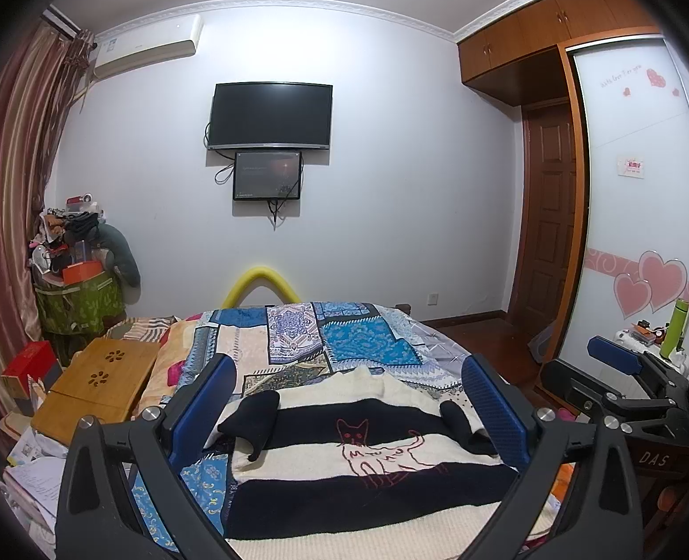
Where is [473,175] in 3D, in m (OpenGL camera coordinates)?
(1.024, 0.837, -1.876)

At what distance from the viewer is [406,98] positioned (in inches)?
62.01

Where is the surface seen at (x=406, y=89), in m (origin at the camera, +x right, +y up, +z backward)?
(0.441, 1.363, -1.555)

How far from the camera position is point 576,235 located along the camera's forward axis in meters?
0.962

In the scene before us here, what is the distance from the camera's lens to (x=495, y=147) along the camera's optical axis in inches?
73.44

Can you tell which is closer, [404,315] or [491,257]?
[404,315]

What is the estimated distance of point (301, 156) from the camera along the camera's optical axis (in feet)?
4.796

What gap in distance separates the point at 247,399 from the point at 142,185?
1.604 meters

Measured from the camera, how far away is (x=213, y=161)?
139.0 cm

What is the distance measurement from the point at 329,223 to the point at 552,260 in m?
1.758

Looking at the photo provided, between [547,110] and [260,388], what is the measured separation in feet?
8.780

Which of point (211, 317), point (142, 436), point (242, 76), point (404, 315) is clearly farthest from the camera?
point (242, 76)

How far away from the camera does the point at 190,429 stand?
0.071 metres

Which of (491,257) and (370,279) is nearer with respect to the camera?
(370,279)

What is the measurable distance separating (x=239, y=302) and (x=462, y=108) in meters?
2.210

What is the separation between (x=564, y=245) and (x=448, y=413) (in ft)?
6.240

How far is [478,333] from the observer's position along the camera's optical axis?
2022 mm

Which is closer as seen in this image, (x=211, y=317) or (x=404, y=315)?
(x=211, y=317)

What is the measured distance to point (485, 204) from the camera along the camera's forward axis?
197.9 cm

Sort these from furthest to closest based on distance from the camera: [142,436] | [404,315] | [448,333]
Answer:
[448,333]
[404,315]
[142,436]

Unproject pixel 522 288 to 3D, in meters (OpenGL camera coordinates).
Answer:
(1.581, -0.078, -2.045)

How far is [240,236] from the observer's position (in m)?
1.562

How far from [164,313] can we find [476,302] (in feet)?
8.170
